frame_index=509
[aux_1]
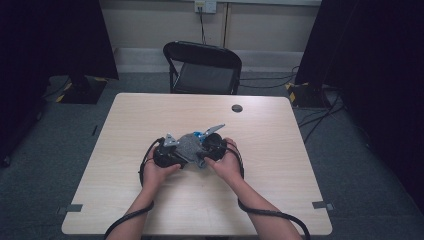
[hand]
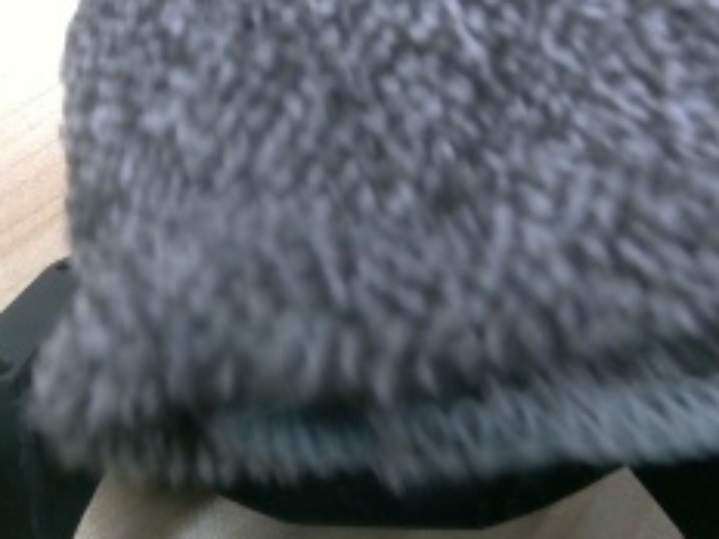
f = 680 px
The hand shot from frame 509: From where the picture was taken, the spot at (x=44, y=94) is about 12.8 centimetres away.
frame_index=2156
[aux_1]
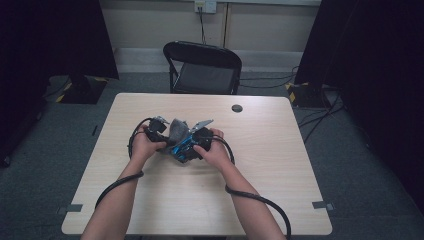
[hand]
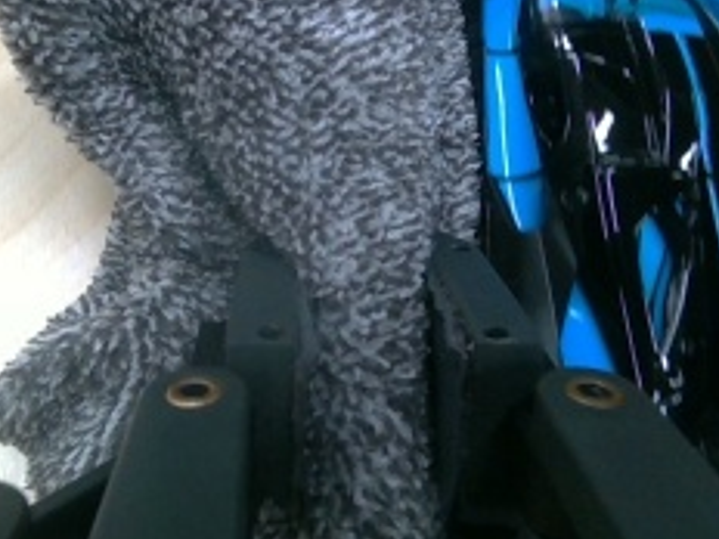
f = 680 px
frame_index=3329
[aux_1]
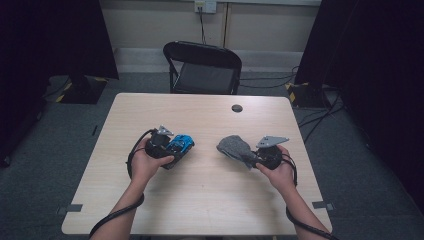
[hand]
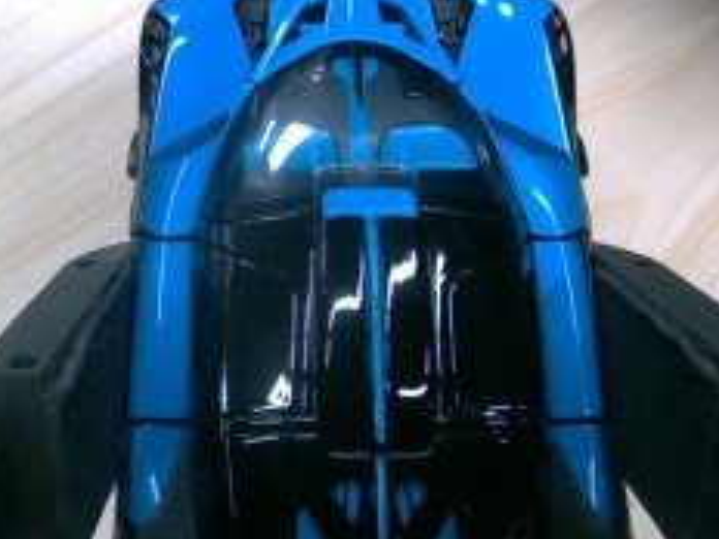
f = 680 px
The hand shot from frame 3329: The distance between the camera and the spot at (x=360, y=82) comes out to 8.9 centimetres.
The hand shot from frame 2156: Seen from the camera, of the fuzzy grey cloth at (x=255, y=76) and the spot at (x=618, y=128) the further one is the spot at (x=618, y=128).
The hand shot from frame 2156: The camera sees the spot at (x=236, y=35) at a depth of 7.5 centimetres.
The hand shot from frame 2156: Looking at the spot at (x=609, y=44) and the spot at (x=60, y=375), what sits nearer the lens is the spot at (x=60, y=375).
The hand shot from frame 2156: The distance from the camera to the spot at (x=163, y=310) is 8.9 centimetres.
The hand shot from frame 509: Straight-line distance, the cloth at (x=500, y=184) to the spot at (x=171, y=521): 6.7 centimetres.
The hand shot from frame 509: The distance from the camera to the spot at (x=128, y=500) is 9.4 centimetres.
